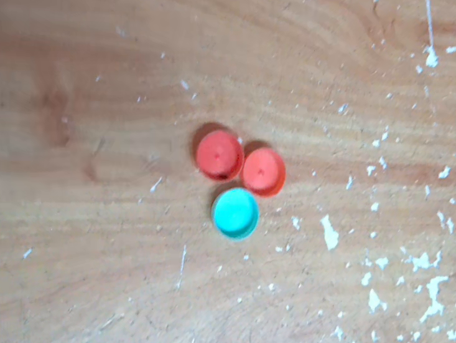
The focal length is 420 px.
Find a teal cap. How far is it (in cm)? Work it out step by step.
Pixel: (236, 214)
Endpoints: (225, 191), (247, 237)
Apparent size = √((247 - 225)² + (237 - 191)²) = 51 px
Physical size ≈ 2.7 cm
Depth = focal length · physical size / apparent size = 420 · 2.7 / 51 = 22.2 cm
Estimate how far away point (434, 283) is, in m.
0.29
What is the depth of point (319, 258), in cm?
25.9
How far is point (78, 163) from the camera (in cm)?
20.7
